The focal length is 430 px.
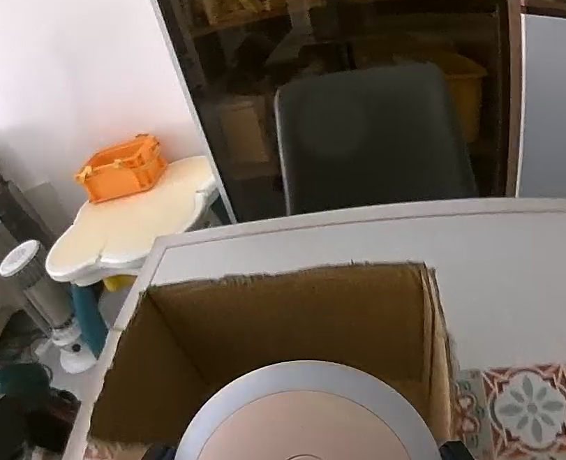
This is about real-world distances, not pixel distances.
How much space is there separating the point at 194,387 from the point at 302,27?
0.984 meters

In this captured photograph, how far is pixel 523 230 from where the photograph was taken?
0.528 meters

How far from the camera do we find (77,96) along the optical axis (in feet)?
5.015

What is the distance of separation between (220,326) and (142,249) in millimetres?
906

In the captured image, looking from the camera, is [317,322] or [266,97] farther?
[266,97]

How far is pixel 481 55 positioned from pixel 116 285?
135.6 cm

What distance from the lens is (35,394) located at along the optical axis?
1.521 ft

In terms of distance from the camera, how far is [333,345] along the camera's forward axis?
34.0 centimetres

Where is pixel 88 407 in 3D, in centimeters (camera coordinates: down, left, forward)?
(20.4, 24.3, 45.5)

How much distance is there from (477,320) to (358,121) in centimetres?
55.3

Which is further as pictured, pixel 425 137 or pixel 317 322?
pixel 425 137

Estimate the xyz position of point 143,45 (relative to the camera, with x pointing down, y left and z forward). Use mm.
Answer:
(-691, 494, 1401)

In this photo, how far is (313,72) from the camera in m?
1.166

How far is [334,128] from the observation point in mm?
882

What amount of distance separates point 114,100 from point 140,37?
0.915 feet

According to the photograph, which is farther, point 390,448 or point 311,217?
point 311,217

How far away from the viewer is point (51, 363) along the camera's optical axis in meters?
1.625

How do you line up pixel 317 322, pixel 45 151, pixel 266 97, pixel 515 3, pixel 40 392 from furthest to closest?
pixel 45 151, pixel 266 97, pixel 515 3, pixel 40 392, pixel 317 322

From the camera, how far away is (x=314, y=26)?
3.485 ft

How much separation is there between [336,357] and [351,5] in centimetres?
99.6

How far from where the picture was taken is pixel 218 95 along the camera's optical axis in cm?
122.1

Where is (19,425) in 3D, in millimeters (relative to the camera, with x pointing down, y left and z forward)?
(60, 92, 116)

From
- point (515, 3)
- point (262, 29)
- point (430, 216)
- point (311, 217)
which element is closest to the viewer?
point (430, 216)
